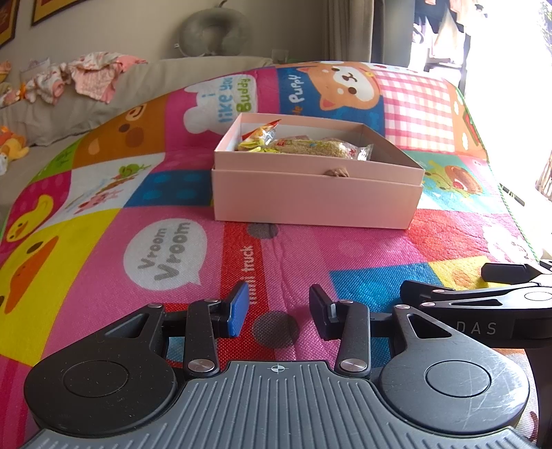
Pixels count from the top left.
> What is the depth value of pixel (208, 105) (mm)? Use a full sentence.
From where the picture was taken, pixel (208, 105) is about 394 mm away.
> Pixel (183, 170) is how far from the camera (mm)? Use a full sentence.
The distance from the camera to pixel (183, 170) is 323 mm.
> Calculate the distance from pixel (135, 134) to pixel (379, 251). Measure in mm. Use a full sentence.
Going straight from pixel (135, 134) to pixel (379, 251) covers 415 mm.
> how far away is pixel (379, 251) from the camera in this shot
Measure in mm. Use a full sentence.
The distance from the camera to pixel (379, 251) is 220 mm.
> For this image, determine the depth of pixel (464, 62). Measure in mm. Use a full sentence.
The distance from the camera to pixel (464, 62) is 1299 mm.
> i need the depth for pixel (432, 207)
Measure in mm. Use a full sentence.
From the look of it, pixel (432, 207) is 308 mm from the camera.
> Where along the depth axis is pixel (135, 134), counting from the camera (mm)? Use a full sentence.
The camera is separated from pixel (135, 134) by 377 mm.
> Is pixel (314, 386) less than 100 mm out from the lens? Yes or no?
yes
